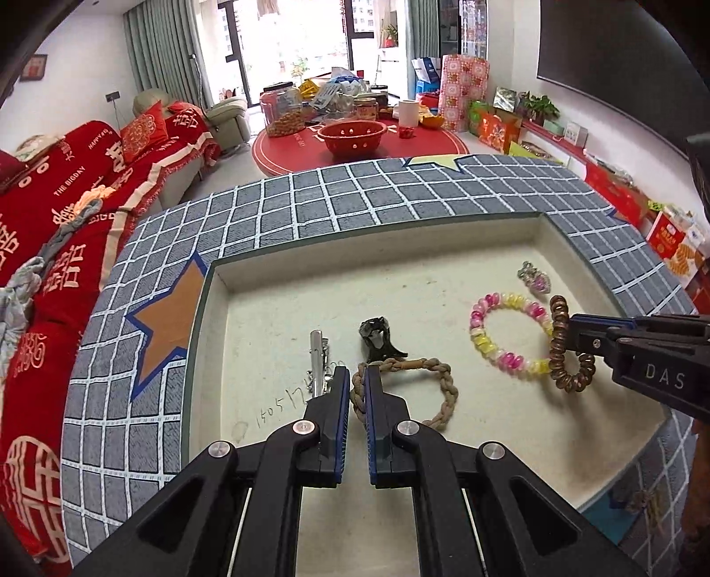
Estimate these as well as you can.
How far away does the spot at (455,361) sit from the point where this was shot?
Approximately 15.7cm.

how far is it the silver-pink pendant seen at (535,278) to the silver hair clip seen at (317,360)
My estimate is 17.3cm.

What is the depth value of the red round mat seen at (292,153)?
Somewhere near 71.2cm.

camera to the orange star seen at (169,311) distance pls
It's 20.3cm away.

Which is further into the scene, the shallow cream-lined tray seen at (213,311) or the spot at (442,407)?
The shallow cream-lined tray seen at (213,311) is further.

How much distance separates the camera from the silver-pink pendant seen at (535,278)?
It's roughly 18.2cm from the lens.

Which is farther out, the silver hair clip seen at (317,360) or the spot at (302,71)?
Looks like the spot at (302,71).

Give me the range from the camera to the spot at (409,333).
The spot at (409,333) sits about 17.2cm away.

